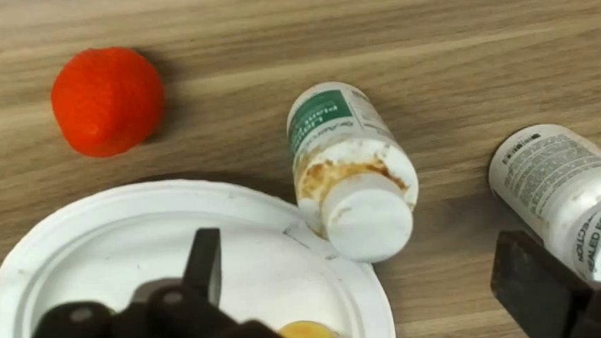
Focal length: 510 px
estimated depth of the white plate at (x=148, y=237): 0.260 m
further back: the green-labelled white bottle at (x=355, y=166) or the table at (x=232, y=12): The table
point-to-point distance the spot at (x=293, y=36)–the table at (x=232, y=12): 0.029 m
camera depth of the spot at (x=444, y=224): 0.275 m
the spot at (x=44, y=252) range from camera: 0.238 m
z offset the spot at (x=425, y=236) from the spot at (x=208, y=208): 0.042 m
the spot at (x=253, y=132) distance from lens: 0.246 m
